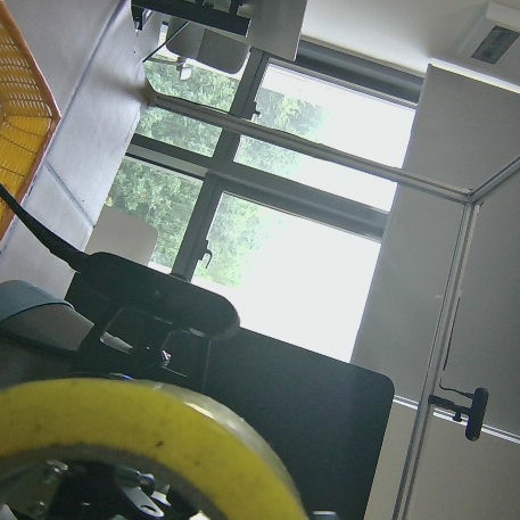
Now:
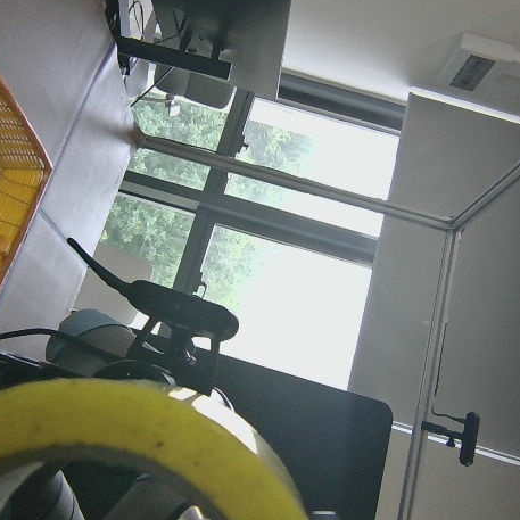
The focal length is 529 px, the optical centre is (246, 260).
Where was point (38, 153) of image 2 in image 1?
[45, 99]
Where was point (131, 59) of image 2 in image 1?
[144, 13]
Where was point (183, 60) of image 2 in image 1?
[200, 15]
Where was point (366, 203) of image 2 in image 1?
[381, 171]
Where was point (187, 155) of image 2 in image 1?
[199, 115]
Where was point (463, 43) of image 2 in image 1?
[488, 13]
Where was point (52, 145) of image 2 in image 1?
[61, 94]
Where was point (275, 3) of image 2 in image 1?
out of view
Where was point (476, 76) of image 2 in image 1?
[499, 49]
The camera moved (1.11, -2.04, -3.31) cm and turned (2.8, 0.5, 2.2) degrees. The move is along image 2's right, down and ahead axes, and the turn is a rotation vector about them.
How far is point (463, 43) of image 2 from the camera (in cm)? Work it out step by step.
In image 1: (488, 13)
Lens distortion: small
With the camera's turn undone = (488, 13) rotated by (-2.8, -0.5, -2.2) degrees = (468, 36)
Shift in y = 36 - 43 = -7 px, too small to triangulate
Estimated depth ≈ 238.0 cm
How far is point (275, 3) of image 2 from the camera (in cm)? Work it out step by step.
In image 1: out of view, so can't triangulate
Estimated depth ≈ 107.9 cm
